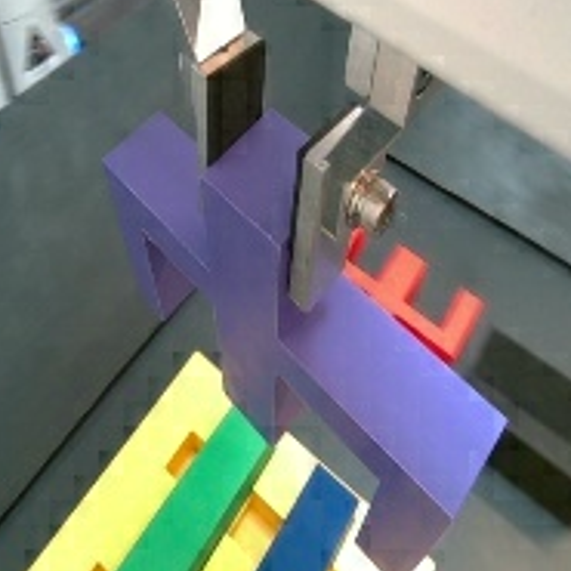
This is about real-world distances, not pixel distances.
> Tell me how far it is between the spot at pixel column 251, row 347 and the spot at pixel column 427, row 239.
Approximately 45.3 cm
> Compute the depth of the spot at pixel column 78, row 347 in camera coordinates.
Approximately 43.2 cm
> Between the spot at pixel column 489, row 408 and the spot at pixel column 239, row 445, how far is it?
Approximately 23.2 cm
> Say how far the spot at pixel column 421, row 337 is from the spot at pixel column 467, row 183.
Approximately 20.6 cm
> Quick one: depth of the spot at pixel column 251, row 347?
Approximately 17.8 cm
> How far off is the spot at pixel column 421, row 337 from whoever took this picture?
Approximately 48.7 cm
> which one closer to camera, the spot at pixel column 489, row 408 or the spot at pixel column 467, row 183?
The spot at pixel column 489, row 408
